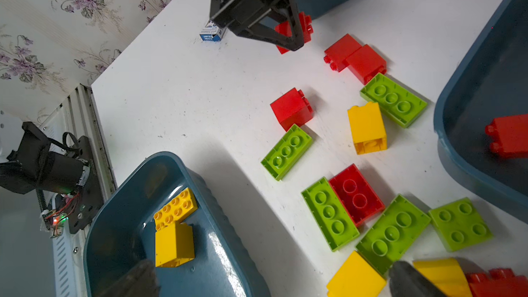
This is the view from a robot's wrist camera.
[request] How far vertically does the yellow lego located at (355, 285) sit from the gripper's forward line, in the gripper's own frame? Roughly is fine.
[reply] Down by 10cm
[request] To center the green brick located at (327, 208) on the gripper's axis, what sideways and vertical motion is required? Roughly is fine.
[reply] Right by 6cm, down by 9cm
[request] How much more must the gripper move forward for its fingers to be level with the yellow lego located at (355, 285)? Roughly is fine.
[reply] ~6cm
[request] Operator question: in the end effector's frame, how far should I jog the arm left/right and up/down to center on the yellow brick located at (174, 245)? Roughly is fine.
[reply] Left by 11cm, down by 15cm
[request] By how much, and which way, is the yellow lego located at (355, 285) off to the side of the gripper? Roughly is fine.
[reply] Right by 7cm
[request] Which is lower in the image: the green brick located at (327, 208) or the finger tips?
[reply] The finger tips
